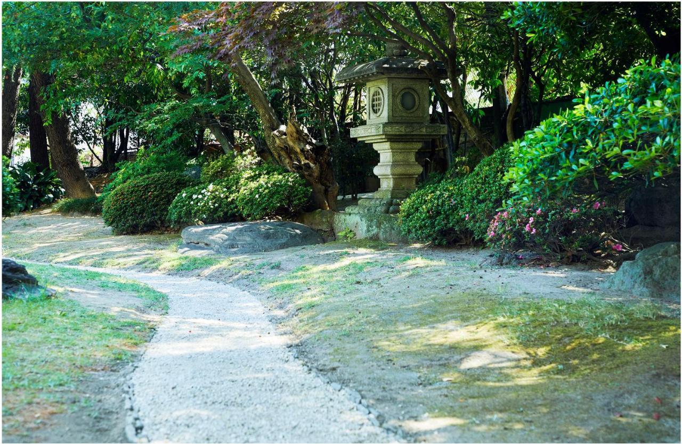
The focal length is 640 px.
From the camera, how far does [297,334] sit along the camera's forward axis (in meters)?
5.94

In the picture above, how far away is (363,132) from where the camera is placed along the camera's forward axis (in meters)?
11.3

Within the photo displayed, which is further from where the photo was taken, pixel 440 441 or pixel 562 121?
pixel 562 121

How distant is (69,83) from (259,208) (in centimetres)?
687

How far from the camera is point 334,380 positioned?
4.60 meters

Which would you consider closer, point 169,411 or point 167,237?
point 169,411

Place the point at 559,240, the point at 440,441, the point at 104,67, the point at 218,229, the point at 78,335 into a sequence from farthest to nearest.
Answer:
1. the point at 104,67
2. the point at 218,229
3. the point at 559,240
4. the point at 78,335
5. the point at 440,441

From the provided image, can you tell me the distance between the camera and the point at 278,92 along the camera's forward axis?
1543cm

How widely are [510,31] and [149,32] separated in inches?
270

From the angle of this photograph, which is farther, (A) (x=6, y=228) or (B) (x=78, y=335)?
(A) (x=6, y=228)

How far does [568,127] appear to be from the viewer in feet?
17.2

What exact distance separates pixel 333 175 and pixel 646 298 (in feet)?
27.6

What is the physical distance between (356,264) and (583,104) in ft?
13.7

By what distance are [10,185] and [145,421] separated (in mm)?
4014

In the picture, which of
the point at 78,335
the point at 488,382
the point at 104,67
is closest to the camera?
the point at 488,382

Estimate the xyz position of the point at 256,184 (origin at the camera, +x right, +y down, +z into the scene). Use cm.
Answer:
(-168, -75, 1265)

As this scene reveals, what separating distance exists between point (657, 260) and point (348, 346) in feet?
9.76

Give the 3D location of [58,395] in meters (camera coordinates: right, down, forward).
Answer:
(-1.73, 1.07, 3.91)

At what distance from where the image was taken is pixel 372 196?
11.6m

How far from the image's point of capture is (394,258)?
879cm

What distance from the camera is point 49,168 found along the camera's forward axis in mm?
19891

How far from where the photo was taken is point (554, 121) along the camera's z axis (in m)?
5.32

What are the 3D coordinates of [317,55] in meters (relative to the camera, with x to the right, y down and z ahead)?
(-0.51, -3.64, 13.90)
